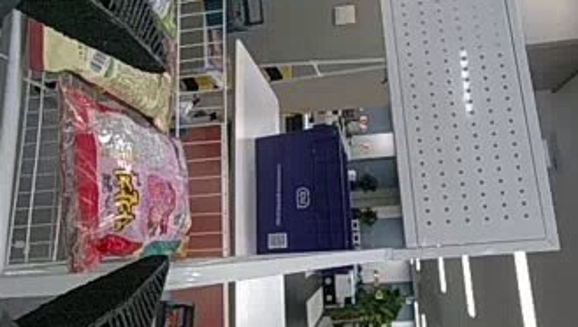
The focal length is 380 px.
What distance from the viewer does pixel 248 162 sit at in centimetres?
139.4

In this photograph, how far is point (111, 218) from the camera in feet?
1.21

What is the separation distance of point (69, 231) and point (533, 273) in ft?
12.63

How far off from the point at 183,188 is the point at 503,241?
419 mm

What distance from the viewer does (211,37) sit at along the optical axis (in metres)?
2.04

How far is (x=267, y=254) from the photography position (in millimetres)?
1354

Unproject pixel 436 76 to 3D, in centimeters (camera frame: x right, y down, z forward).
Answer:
(21.2, -12.5, 53.1)

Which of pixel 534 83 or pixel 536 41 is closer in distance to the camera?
pixel 536 41

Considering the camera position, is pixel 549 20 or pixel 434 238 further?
pixel 549 20

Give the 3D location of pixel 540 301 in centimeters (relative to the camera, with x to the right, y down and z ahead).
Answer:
(216.3, 118.9, 310.9)

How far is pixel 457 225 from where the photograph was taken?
0.49m

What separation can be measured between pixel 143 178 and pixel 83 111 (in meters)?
0.09

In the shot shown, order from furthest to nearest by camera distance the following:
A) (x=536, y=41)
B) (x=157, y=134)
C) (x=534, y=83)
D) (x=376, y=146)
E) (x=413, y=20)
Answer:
1. (x=376, y=146)
2. (x=534, y=83)
3. (x=536, y=41)
4. (x=413, y=20)
5. (x=157, y=134)

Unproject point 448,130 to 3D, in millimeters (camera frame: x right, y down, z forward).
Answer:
(222, -45, 513)

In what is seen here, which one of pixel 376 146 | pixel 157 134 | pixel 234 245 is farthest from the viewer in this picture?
pixel 376 146

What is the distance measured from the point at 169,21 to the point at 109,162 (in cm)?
29.3

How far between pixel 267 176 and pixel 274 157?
0.08 meters

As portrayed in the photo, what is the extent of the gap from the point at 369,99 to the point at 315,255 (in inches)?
104.51

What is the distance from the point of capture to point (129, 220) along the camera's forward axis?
0.39 meters

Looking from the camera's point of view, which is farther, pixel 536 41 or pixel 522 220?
pixel 536 41

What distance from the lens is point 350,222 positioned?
133.0cm

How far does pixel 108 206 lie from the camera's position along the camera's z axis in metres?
0.37

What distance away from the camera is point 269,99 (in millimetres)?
1731
